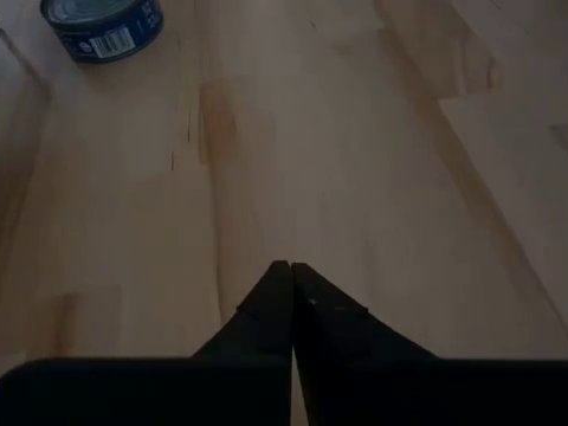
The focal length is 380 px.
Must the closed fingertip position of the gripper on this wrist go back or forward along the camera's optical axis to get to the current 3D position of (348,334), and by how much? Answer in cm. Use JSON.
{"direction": "back", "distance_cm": 4.3}

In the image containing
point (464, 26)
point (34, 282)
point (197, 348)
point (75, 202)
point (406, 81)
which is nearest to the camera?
point (197, 348)

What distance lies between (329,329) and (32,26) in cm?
39.1

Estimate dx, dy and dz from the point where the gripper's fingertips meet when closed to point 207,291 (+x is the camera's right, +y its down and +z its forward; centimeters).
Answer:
(-4.0, 1.7, 6.9)

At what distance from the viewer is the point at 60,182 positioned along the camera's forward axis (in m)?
0.223

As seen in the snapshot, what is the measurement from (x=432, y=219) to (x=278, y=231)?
75mm

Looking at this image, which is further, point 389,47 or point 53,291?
point 389,47

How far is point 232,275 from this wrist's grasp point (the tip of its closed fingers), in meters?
0.078

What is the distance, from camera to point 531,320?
161 millimetres

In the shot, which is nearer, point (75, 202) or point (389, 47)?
point (75, 202)

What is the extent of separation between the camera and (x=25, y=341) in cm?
17.2

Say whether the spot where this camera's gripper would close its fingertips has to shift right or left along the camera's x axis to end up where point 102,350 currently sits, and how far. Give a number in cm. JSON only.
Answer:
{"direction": "left", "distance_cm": 8.5}

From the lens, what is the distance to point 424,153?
8.29 inches

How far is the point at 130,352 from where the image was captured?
0.166 metres

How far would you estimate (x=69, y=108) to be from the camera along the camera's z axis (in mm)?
259

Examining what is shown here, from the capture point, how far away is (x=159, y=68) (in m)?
0.274

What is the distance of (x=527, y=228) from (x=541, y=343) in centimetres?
5.3

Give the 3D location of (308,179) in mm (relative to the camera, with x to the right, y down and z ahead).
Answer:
(13, -18, 208)

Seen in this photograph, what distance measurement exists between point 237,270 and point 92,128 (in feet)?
0.485

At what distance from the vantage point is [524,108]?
0.222 metres

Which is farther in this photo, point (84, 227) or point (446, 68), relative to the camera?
point (446, 68)

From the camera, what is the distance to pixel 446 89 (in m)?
0.235

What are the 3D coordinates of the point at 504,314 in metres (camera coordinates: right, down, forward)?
(0.091, 0.042, 0.163)

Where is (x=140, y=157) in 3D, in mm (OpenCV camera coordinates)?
(-87, -33, 228)

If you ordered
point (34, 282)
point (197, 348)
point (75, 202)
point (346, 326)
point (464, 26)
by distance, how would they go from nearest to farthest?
1. point (346, 326)
2. point (197, 348)
3. point (34, 282)
4. point (75, 202)
5. point (464, 26)

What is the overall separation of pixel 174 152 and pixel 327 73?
0.111m

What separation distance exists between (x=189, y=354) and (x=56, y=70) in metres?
0.250
